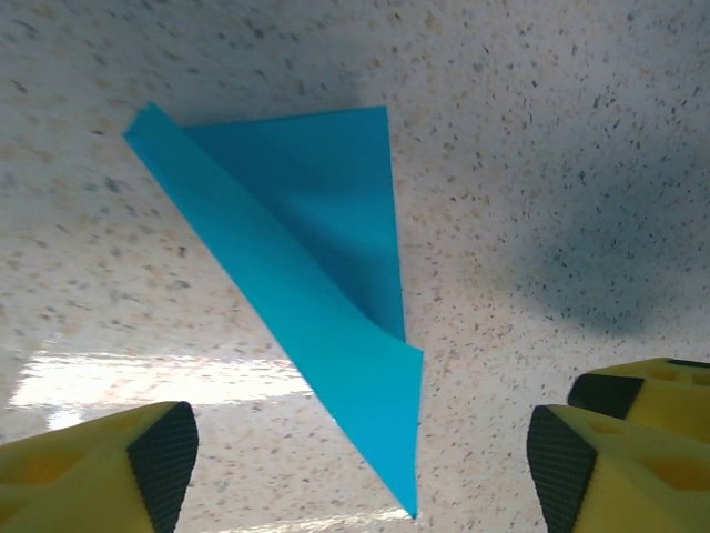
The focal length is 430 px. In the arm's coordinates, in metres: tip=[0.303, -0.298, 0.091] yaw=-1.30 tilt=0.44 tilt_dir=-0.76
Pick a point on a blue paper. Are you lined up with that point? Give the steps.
Blue paper: pixel (286, 199)
Going straight down, the gripper lands at: (285, 307)
Offset right in the image ≈ 0.003 m
Offset up in the image ≈ 0.041 m
Image right, in the arm's axes = (cos(yaw), sin(yaw)) = (cos(-1.30), sin(-1.30)) = (0.267, -0.964)
Image up, in the arm's axes = (-sin(yaw), cos(yaw)) = (0.964, 0.267)
Move = offset right × image right + offset up × image up = 0.003 × (0.267, -0.964) + 0.041 × (0.964, 0.267) = (0.040, 0.008) m
Goal = tip + move = (0.303, -0.298) + (0.040, 0.008) = (0.343, -0.290) m
Distance to move = √(0.040² + 0.008²) = 0.041 m
Lined up (within 0.02 m)? 0.041 ≥ 0.02, so no
